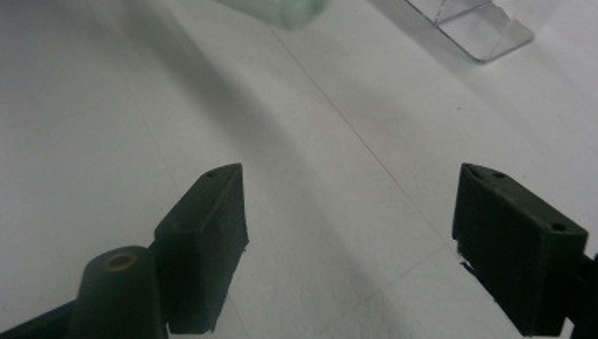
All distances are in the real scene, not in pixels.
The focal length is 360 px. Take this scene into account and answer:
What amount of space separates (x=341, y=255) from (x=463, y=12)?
193 millimetres

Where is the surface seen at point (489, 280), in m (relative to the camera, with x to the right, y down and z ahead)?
(0.045, 0.026, 0.081)

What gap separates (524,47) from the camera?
0.23 metres

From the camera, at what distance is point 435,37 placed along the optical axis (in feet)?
0.76

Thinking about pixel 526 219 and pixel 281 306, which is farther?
pixel 281 306

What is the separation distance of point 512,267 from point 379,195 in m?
0.10

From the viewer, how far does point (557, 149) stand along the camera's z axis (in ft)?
0.62

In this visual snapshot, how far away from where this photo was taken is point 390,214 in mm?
168

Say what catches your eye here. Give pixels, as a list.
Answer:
- clear plastic divided box [466,7]

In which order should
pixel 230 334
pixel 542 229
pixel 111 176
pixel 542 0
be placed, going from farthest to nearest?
pixel 542 0 > pixel 111 176 > pixel 230 334 > pixel 542 229

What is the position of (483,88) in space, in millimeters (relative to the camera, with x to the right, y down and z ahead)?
(111, -49, 210)

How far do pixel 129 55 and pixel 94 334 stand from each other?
0.20 m

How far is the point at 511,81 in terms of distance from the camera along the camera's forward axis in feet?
0.70

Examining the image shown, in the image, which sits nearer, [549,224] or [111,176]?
[549,224]

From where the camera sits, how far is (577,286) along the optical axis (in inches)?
2.54

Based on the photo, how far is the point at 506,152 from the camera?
0.614 ft

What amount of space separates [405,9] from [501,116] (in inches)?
4.03

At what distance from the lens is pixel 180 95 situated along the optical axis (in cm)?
20.1
